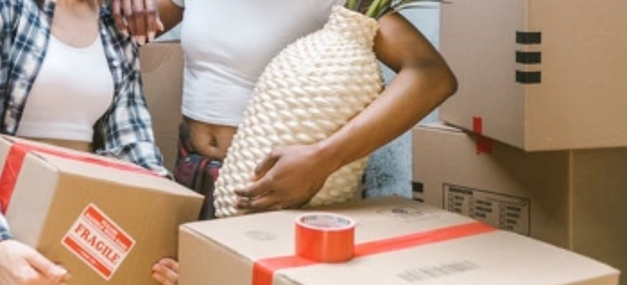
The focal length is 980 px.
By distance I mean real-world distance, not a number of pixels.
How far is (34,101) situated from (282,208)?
19.2 inches

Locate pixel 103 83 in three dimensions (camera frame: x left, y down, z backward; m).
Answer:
(0.39, -0.11, -1.80)

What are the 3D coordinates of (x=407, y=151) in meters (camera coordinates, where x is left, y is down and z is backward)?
(-0.24, 0.02, -2.62)

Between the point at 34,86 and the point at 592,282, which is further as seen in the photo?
the point at 34,86

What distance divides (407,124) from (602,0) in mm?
430

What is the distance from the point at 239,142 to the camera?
1.76m

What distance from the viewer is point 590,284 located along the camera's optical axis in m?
1.30

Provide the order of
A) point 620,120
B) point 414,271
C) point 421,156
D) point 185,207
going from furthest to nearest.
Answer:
1. point 421,156
2. point 620,120
3. point 185,207
4. point 414,271

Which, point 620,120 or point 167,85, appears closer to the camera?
point 620,120

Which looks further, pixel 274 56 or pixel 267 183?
pixel 274 56

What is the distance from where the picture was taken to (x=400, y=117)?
174 cm

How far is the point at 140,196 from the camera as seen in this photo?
1.50m

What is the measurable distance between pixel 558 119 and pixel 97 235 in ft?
2.87

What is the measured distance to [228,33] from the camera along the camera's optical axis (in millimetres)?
2006

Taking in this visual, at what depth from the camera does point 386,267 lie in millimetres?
1295

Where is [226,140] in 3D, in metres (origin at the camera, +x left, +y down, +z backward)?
(0.18, 0.00, -2.02)

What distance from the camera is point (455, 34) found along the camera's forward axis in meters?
2.13

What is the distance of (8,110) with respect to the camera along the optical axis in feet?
5.53

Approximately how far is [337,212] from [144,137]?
46cm

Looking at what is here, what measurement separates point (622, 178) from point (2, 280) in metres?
1.28

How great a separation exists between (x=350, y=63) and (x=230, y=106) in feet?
1.24

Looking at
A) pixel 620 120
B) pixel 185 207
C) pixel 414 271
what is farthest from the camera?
pixel 620 120

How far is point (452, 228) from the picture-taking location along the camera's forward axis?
4.93 feet
